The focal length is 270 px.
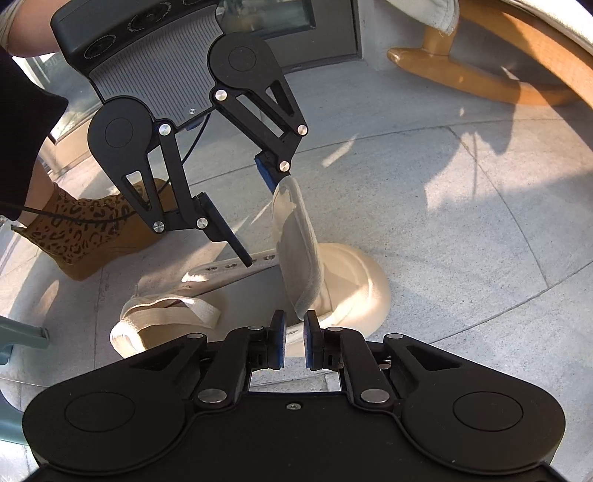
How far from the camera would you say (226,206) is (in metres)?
0.375

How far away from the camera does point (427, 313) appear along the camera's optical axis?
0.840 feet

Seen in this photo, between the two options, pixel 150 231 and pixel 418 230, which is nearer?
pixel 418 230

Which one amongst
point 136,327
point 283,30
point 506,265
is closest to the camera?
point 136,327

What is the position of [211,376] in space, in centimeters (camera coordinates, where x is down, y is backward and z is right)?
(3.2, -6.3, -2.1)

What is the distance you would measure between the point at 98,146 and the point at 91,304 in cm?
33.0

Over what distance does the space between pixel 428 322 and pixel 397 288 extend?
0.049m

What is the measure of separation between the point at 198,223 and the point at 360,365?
0.442 ft

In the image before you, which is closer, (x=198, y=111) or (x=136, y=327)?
(x=198, y=111)

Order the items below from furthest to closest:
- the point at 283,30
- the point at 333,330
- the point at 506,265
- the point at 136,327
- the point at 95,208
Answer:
the point at 283,30, the point at 95,208, the point at 506,265, the point at 136,327, the point at 333,330

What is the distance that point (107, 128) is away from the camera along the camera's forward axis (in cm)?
12.4

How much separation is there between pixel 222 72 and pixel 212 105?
2.2 cm

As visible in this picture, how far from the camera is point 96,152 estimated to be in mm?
126

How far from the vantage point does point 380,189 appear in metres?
0.340

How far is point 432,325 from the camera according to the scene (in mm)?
249

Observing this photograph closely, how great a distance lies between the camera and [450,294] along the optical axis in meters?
0.260

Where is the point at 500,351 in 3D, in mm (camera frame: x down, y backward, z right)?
(107, -216, 216)

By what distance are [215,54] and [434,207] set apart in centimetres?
29.4

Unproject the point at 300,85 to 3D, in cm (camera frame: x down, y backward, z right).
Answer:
(-33.9, -50.4, 1.3)

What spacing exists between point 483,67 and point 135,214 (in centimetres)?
82.3

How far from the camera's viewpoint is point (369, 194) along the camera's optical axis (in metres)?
0.339

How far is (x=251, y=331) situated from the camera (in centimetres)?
9.8

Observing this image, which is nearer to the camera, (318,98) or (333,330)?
(333,330)
